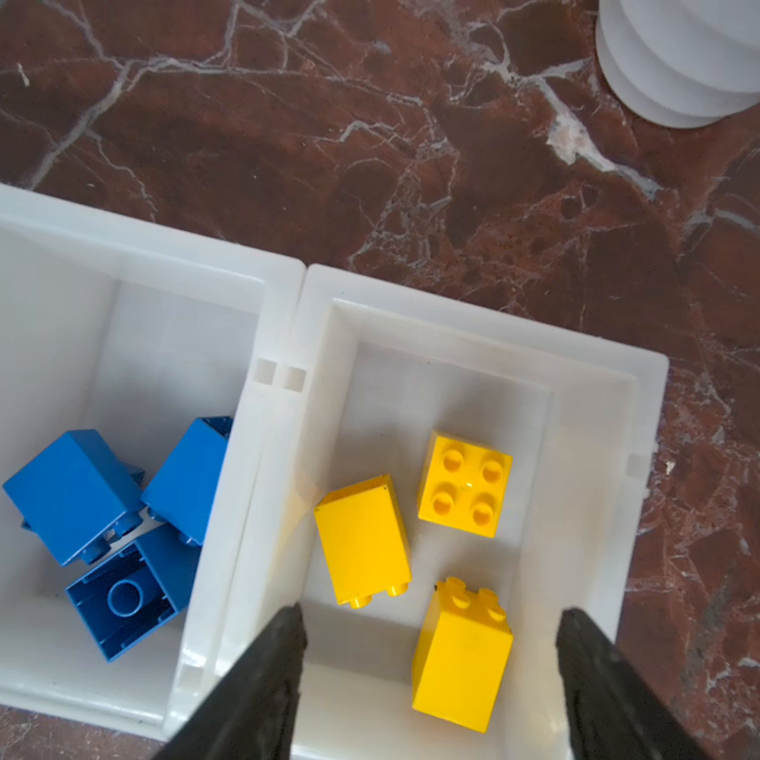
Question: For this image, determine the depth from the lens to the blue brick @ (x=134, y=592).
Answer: 17.0 cm

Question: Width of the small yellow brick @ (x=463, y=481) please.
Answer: 3.3 cm

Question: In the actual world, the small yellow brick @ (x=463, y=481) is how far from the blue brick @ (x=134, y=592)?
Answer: 13.6 cm

